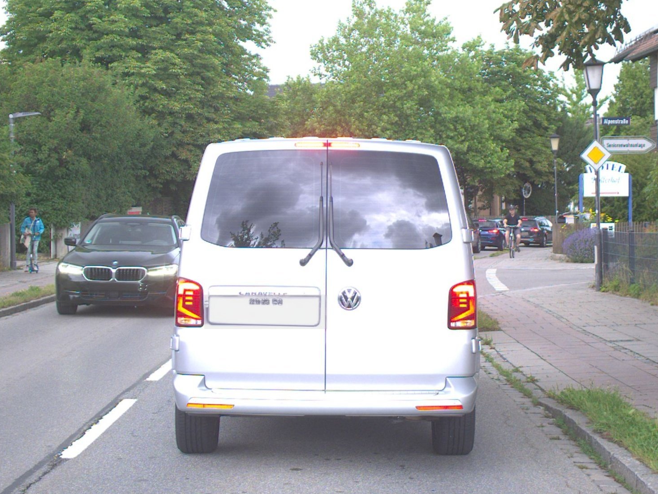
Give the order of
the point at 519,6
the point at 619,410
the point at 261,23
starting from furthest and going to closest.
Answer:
the point at 261,23 → the point at 519,6 → the point at 619,410

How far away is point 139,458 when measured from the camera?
950 cm

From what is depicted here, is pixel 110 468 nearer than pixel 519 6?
Yes

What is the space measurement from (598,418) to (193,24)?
47.8 metres

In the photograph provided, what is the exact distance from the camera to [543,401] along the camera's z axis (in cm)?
1253

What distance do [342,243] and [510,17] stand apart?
19.7 ft

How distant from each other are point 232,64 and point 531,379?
44757mm

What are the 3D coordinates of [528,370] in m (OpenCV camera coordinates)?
(1.92, 1.19, 14.78)

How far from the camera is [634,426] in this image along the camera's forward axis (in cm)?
975

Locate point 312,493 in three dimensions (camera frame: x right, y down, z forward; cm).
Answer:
(-9, 134, 839)

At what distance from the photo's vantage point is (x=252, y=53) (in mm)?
63043

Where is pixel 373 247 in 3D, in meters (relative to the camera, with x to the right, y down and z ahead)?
(0.26, 0.00, 8.76)

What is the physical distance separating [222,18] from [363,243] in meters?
50.0

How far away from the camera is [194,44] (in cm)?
5785

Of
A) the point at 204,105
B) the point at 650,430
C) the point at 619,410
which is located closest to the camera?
the point at 650,430

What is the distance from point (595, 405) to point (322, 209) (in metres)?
3.14

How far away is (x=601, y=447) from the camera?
9767 millimetres

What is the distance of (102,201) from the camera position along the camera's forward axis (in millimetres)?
47608

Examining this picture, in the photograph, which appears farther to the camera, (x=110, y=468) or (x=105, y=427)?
(x=105, y=427)

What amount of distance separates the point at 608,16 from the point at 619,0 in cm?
22

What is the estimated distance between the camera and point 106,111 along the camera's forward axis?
44.3 metres

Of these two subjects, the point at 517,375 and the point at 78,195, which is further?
the point at 78,195

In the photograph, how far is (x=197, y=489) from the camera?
850cm
